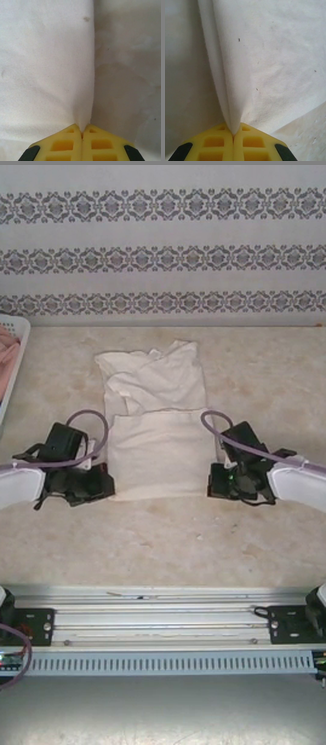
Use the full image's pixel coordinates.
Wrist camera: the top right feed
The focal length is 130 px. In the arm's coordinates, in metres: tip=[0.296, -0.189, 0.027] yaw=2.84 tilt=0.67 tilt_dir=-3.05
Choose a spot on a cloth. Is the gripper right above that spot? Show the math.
Cloth: at (237, 84)
Where the gripper would land: (222, 121)
Offset right in the image ≈ 0.009 m
Offset up in the image ≈ 0.030 m
Image right, in the arm's axes = (cos(yaw), sin(yaw)) = (cos(2.84), sin(2.84)) = (-0.955, 0.297)
Image up, in the arm's axes = (-sin(yaw), cos(yaw)) = (-0.297, -0.955)
Move = offset right × image right + offset up × image up = 0.009 × (-0.955, 0.297) + 0.030 × (-0.297, -0.955) = (-0.018, -0.026) m
Target = tip + move = (0.296, -0.189) + (-0.018, -0.026) = (0.278, -0.215) m
Length of the move = √((-0.018)² + (-0.026)²) = 0.032 m
Lined up (within 0.02 m)? 0.032 ≥ 0.02, so no
